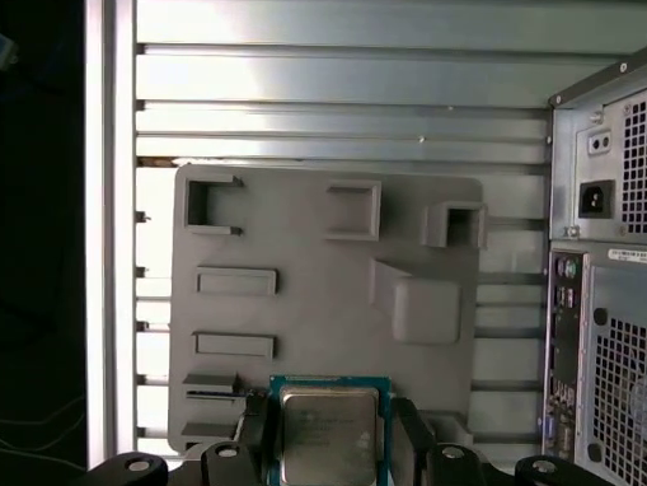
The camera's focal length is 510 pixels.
depth at the point at (465, 215) (inches):
13.5
camera range to the grey plastic tray at (322, 274) (inches):
14.1
the point at (440, 101) depth value (inches):
14.3
